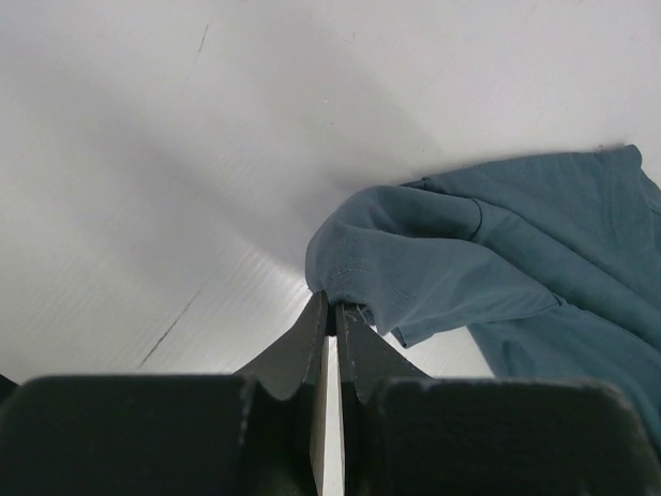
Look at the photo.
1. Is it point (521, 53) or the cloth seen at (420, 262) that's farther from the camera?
point (521, 53)
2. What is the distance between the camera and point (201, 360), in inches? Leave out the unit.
9.9
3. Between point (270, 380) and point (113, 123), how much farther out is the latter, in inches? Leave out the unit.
6.4
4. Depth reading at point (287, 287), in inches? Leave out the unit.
10.2
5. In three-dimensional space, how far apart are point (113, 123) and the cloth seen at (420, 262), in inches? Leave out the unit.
7.5
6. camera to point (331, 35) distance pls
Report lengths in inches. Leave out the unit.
10.2
